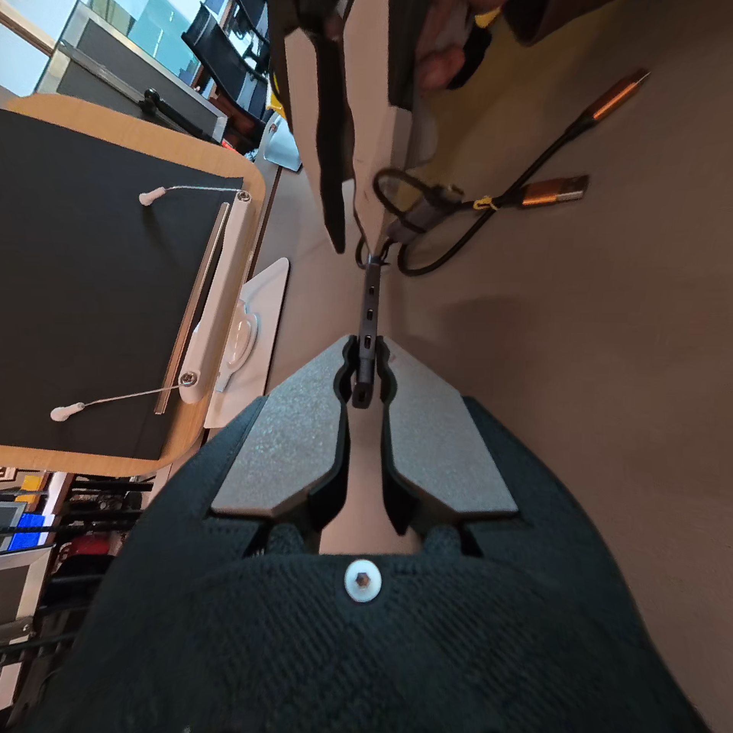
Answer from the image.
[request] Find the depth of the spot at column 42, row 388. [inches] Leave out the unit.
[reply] 9.1
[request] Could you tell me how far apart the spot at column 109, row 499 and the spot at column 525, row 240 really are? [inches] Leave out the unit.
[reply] 141.8
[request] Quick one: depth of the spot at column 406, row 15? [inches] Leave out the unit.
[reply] 4.4
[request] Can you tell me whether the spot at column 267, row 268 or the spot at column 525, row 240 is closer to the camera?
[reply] spot at column 525, row 240
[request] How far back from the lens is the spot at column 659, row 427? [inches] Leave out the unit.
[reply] 4.7
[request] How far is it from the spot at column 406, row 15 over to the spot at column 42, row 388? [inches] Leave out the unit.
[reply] 12.5
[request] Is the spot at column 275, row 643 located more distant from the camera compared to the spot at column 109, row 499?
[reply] no
